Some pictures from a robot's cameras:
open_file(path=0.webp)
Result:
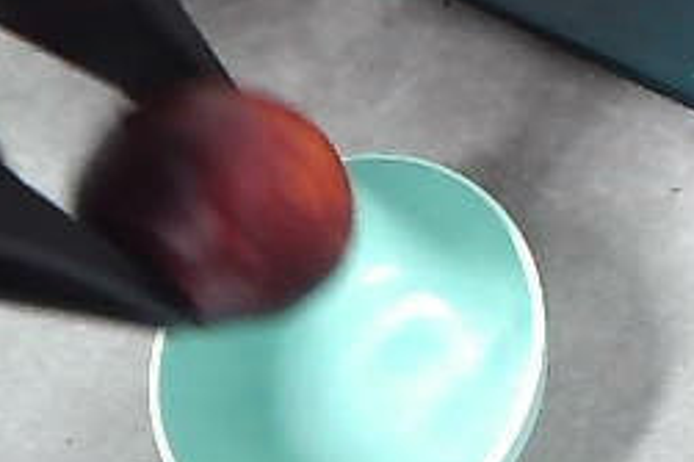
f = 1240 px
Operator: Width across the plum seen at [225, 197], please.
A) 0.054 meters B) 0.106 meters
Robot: A
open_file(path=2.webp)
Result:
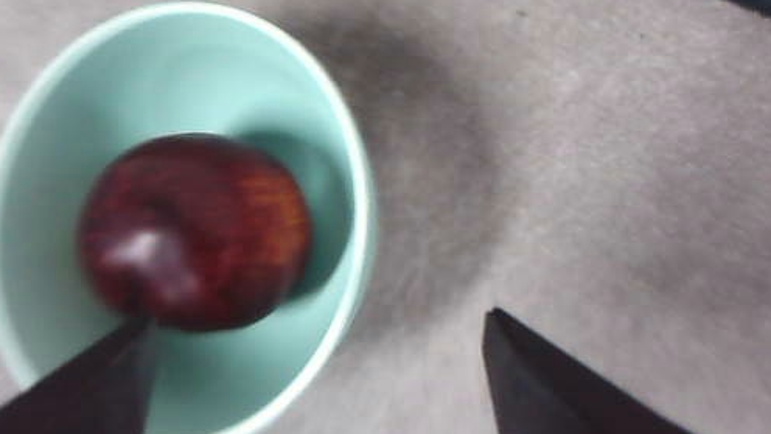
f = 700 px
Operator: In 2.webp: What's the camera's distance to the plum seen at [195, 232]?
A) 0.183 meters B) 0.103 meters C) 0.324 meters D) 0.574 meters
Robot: A
